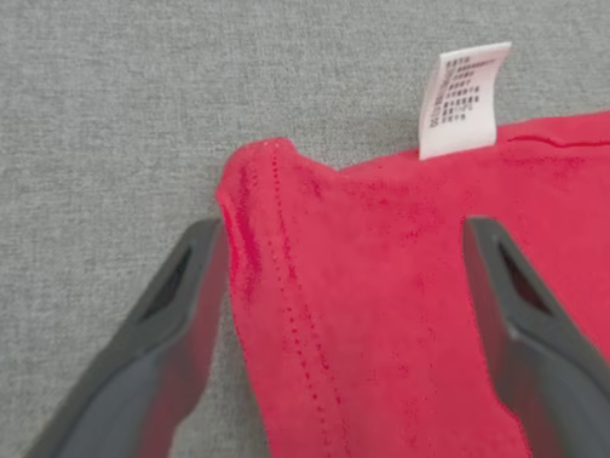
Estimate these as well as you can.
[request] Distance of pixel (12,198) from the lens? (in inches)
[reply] 6.3 in.
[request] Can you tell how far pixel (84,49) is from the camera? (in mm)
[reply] The depth is 184 mm.
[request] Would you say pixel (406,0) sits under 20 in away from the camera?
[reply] yes
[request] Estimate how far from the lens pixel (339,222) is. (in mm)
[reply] 166 mm from the camera.
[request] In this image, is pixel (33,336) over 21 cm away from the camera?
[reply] no
